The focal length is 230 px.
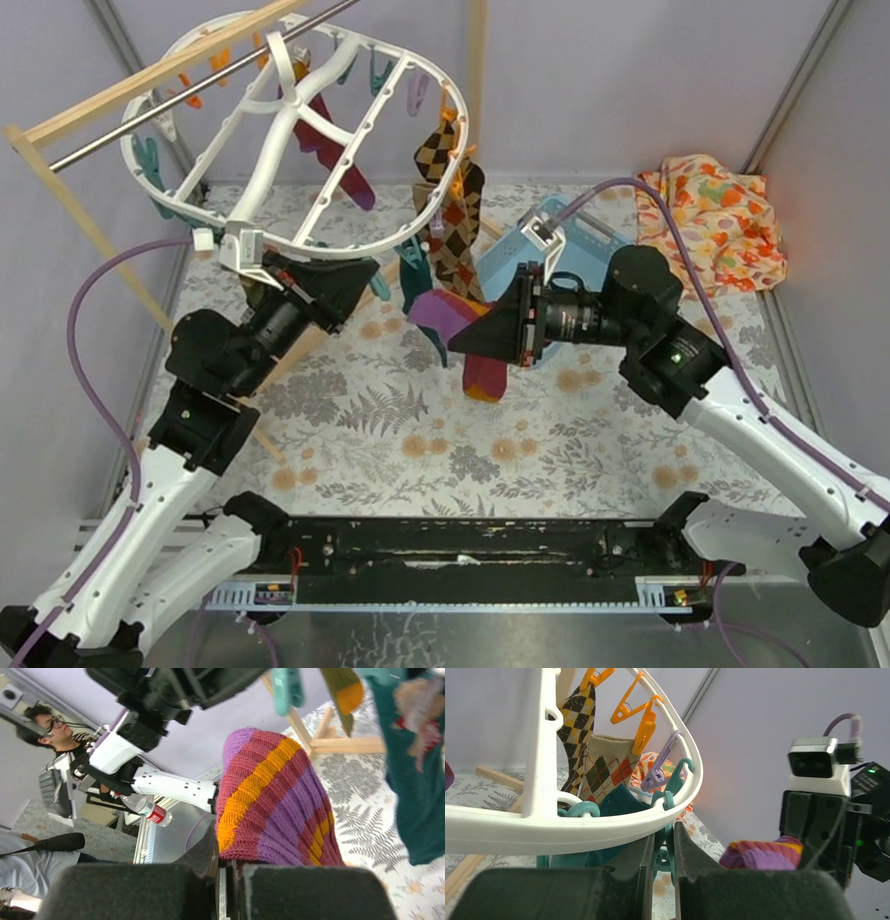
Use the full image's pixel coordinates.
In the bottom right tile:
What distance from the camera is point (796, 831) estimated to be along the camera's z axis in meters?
0.239

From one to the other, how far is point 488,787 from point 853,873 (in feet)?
3.402

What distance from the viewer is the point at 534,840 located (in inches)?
3.03

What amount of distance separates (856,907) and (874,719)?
0.545 m

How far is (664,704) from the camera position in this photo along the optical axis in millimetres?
243

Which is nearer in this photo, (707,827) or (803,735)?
(803,735)

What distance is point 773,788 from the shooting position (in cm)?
79.1

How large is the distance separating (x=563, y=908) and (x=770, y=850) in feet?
0.591

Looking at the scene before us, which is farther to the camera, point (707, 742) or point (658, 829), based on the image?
point (707, 742)

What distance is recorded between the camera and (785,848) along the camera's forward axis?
0.194 meters

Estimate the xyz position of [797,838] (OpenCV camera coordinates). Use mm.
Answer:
(134, 44, 233)

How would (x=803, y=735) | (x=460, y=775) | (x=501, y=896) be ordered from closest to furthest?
(x=501, y=896) < (x=460, y=775) < (x=803, y=735)

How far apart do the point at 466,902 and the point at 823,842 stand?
26.0 cm

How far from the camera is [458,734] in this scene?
1.629 ft

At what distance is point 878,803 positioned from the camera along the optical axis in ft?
0.870

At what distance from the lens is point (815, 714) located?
685 millimetres

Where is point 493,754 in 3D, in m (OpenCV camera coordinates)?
(-0.453, -0.107, 0.575)
